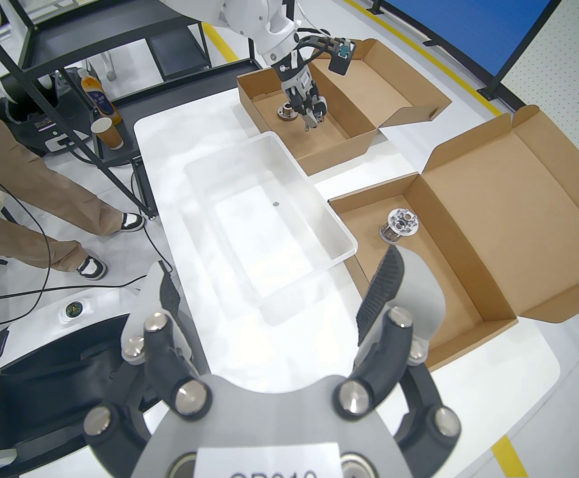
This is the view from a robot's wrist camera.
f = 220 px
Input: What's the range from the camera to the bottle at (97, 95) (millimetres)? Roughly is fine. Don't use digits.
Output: Seven hundred fifty millimetres
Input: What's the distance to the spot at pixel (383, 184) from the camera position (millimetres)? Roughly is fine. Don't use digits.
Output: Four hundred thirty-six millimetres
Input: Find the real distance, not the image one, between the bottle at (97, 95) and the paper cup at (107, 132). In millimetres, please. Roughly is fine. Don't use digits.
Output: One hundred sixty-seven millimetres
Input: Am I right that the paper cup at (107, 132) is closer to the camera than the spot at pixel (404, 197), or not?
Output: No
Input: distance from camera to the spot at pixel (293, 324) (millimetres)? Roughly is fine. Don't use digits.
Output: Three hundred eighty-seven millimetres
